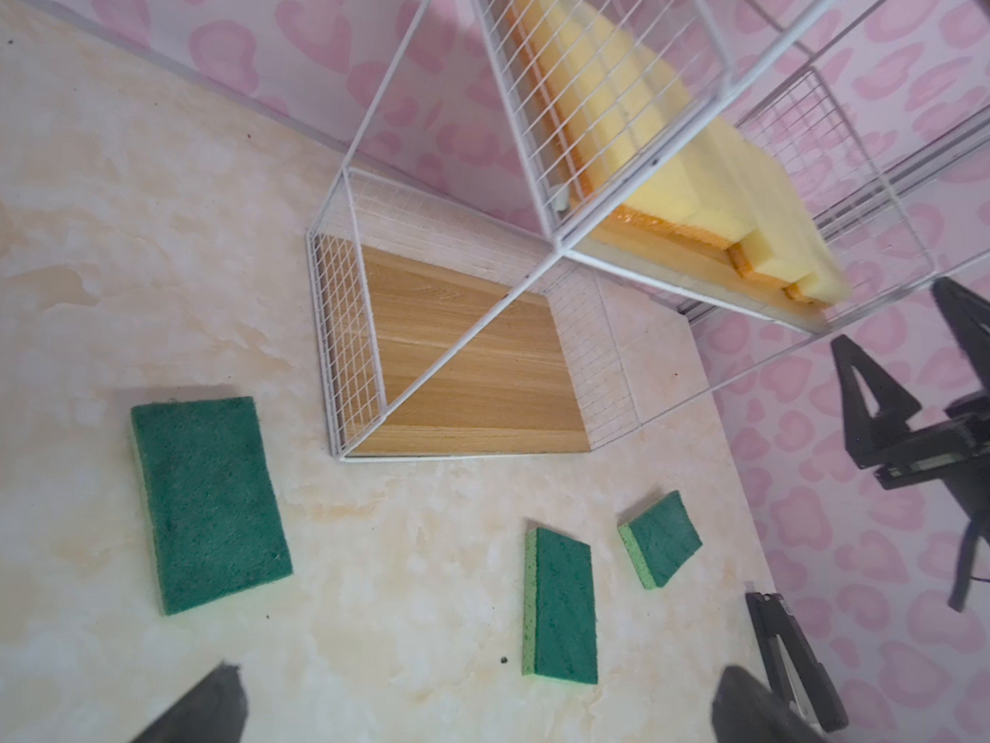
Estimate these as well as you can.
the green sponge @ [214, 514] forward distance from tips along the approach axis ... 175 mm
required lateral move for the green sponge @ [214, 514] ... left
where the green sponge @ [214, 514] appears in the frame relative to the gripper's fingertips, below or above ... above
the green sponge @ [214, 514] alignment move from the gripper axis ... left by 151 mm, down by 91 mm
